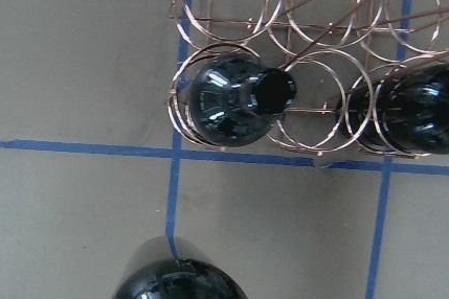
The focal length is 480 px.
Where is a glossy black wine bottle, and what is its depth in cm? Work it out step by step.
Pixel: (220, 91)
Edge pixels: (202, 69), (270, 127)
Span in pixels = sqrt((270 - 202)^2 + (127 - 69)^2) = 89 px
Physical span ≈ 6.7 cm
Depth = focal length * physical span / span in pixels = 480 * 6.7 / 89 = 36.1 cm
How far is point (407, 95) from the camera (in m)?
0.386
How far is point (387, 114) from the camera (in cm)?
40.5
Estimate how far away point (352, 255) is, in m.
0.553
